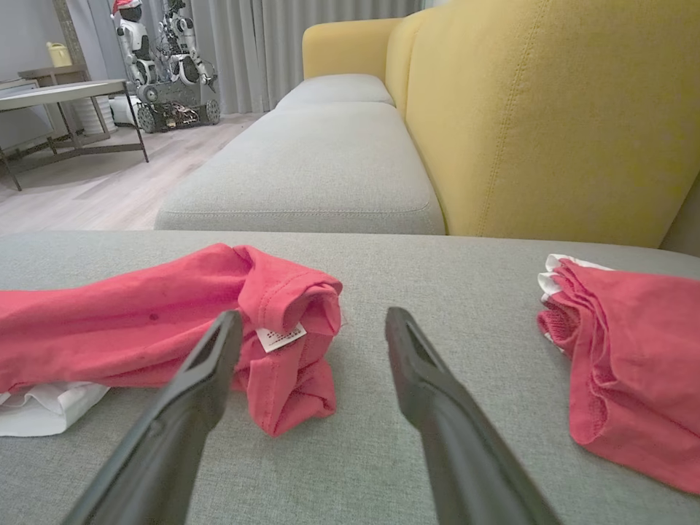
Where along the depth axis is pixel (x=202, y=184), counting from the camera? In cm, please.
71.1 centimetres
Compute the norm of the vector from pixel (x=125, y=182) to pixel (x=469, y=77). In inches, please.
74.4 inches
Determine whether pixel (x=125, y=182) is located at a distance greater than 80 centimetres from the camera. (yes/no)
yes
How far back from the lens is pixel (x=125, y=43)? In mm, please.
3021 millimetres
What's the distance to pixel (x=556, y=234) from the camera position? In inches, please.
23.1 inches
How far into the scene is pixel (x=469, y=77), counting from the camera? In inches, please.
25.1 inches
